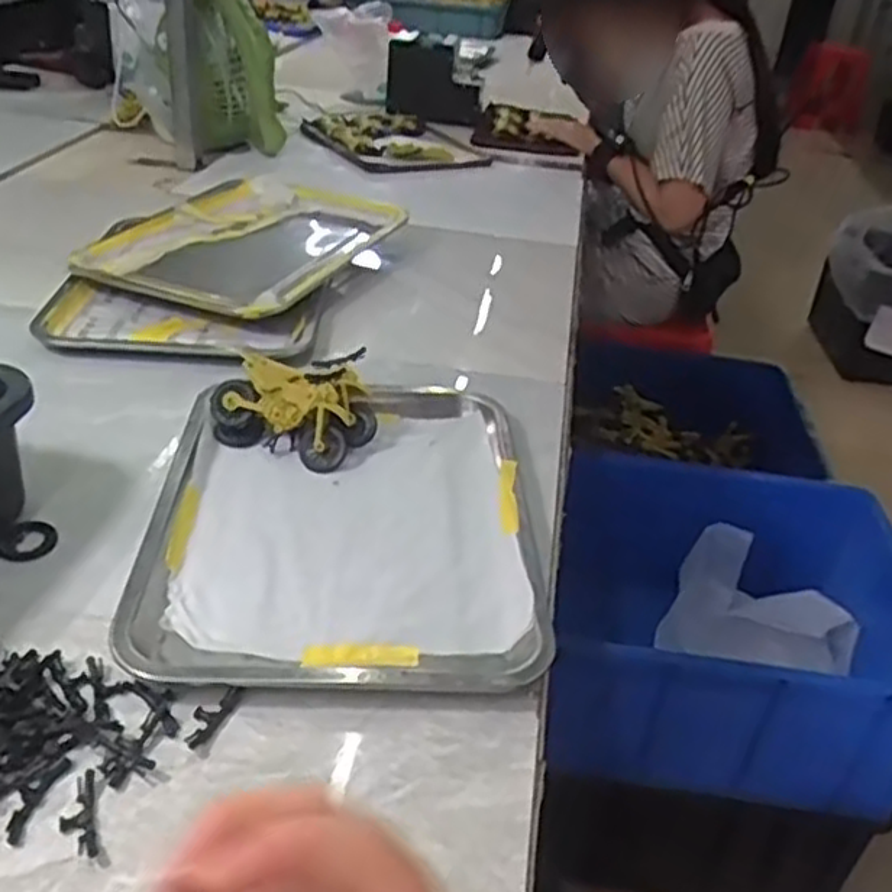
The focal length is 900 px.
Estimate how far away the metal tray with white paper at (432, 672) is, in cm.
65.4
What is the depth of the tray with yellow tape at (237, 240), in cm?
105.2
